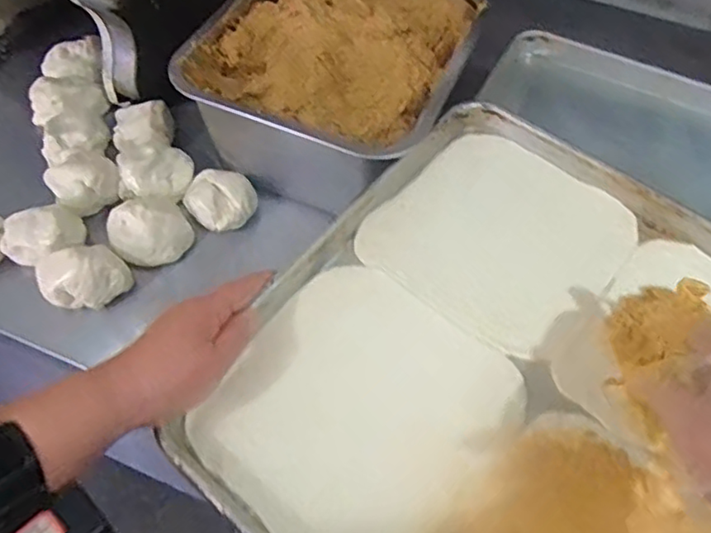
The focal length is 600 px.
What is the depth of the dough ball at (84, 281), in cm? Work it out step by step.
Edges: (36, 281), (133, 275)
Real size ≈ 9.2 cm
Size in pixels = sqrt((133 - 36)^2 + (281 - 275)^2) = 97 px
Depth = focal length * real size / size in pixels = 600 * 9.2 / 97 = 56.9 cm
